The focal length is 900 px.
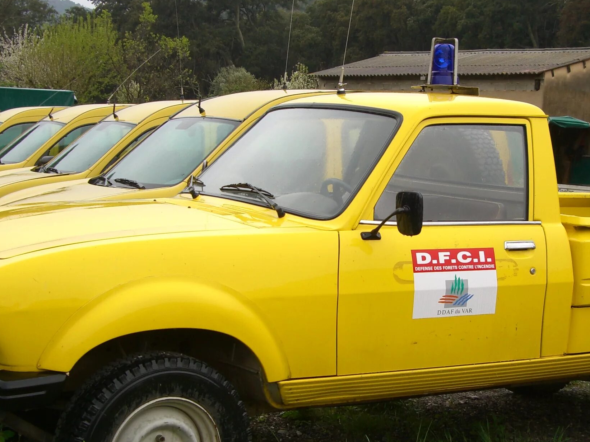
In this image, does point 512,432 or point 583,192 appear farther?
point 583,192

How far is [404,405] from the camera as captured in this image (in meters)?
5.97

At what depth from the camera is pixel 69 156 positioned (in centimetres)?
1069

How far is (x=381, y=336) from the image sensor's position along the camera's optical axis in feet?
13.8

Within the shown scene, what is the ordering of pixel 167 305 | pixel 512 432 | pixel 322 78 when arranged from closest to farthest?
pixel 167 305, pixel 512 432, pixel 322 78

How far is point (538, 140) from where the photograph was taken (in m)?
4.79

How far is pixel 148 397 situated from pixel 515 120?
7.89 ft

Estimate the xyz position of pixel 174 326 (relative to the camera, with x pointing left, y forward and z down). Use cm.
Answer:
(49, 375, 43)

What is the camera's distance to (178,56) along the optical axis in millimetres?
27205

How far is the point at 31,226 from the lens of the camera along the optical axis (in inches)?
161

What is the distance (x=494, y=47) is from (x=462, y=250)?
55.8m

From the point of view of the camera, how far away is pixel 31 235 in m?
3.94

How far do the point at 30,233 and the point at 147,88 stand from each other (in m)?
23.4

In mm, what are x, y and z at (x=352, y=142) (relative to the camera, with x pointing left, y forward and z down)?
(-292, 4560, -395)

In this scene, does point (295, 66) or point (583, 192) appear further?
point (295, 66)

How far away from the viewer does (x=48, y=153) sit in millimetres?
12202

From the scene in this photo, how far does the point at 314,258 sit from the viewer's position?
4053 millimetres

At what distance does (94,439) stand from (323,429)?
210 cm

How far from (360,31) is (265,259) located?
50143 millimetres

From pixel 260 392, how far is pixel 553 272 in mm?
1633

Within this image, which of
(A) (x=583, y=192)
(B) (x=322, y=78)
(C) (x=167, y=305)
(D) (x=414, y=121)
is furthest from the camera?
(B) (x=322, y=78)

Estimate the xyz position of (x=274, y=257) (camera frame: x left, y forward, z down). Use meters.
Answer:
(0.09, 3.99, 0.16)

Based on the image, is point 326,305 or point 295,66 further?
point 295,66
